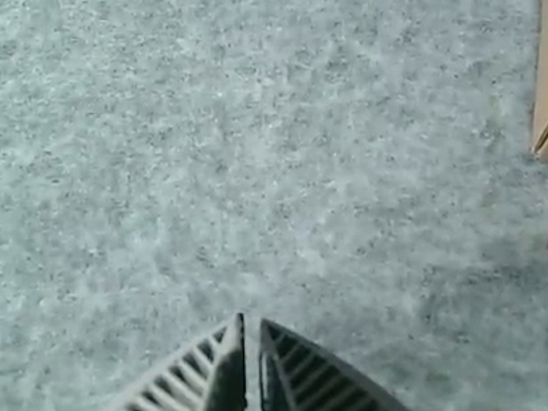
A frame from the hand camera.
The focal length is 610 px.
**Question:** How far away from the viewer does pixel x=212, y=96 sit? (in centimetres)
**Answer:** I'd estimate 20.5cm.

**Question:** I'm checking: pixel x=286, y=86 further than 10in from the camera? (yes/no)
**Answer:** No

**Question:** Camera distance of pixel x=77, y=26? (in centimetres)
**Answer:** Estimated at 22.2cm.

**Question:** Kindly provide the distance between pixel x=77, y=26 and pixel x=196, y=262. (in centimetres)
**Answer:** ~10.0cm

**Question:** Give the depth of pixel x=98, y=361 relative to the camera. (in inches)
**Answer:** I'd say 6.7in.

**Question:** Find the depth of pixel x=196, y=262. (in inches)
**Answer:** 7.1in or so.

